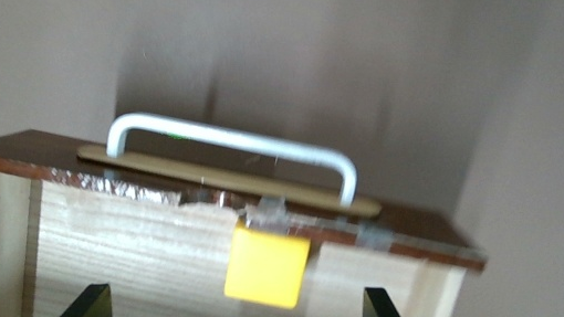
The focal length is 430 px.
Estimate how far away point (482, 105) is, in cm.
41.0
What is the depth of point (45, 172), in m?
0.26
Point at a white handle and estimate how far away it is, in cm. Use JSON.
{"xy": [270, 146], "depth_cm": 27.6}
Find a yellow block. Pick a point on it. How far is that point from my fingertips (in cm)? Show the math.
Where the fingertips would meet: pixel (241, 297), depth: about 16.4 cm
Yellow block: pixel (268, 262), depth: about 28.0 cm
Ahead = object depth - fingertip depth = 28.0 - 16.4 = 11.6 cm
Right of the fingertips: about 1.0 cm
Down from the fingertips: about 1.9 cm
Straight-line distance = sqrt(ahead^2 + right^2 + down^2) = sqrt(11.6^2 + 1.0^2 + 1.9^2) = 11.8 cm
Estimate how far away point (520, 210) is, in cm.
43.2
